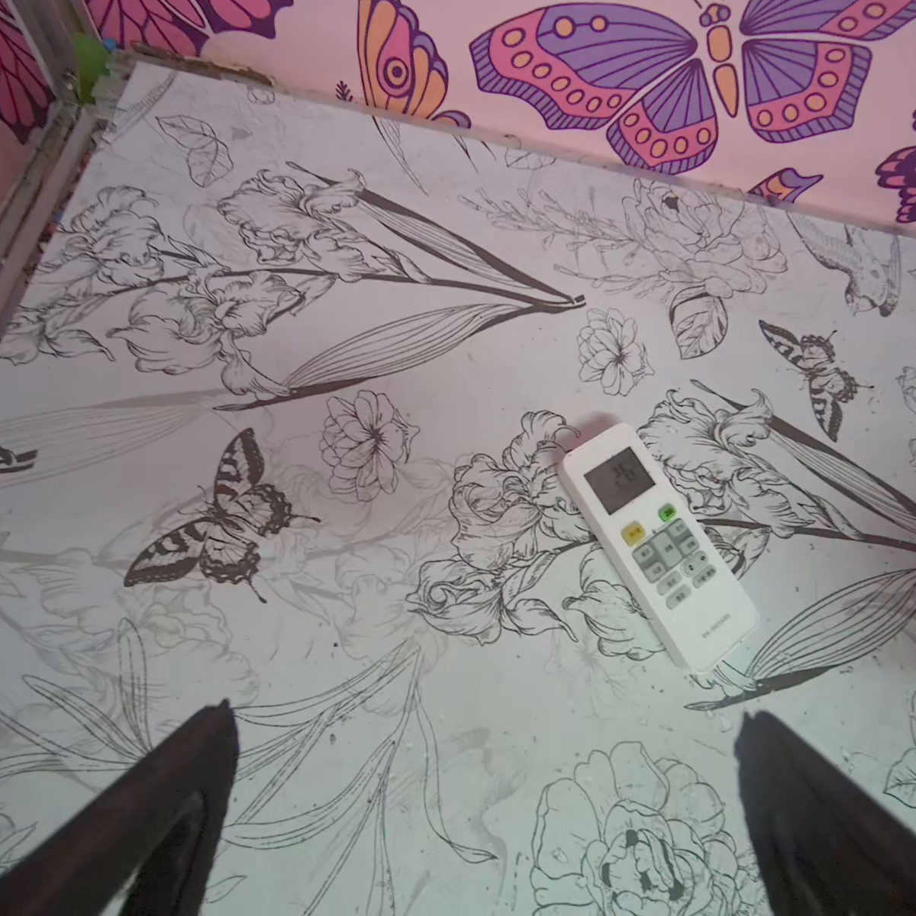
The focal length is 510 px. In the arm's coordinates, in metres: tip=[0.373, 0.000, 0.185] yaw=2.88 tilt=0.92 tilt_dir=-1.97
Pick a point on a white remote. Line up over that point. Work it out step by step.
White remote: pixel (698, 605)
Spot straight below the gripper: (412, 723)
Error right in the picture ≈ 0.151 m
Error up in the picture ≈ 0.053 m
Picture right, in the arm's axes = (cos(yaw), sin(yaw)) = (cos(2.88), sin(2.88)) = (-0.966, 0.259)
Picture up, in the arm's axes = (-sin(yaw), cos(yaw)) = (-0.259, -0.966)
Move = error right × picture right + error up × picture up = 0.151 × (-0.966, 0.259) + 0.053 × (-0.259, -0.966) = (-0.160, -0.012) m
New position = tip + move = (0.373, 0.000) + (-0.160, -0.012) = (0.213, -0.012) m
Length of the move = √((-0.160)² + (-0.012)²) = 0.160 m
Lined up to begin with (within 0.02 m)? 0.160 ≥ 0.02, so no
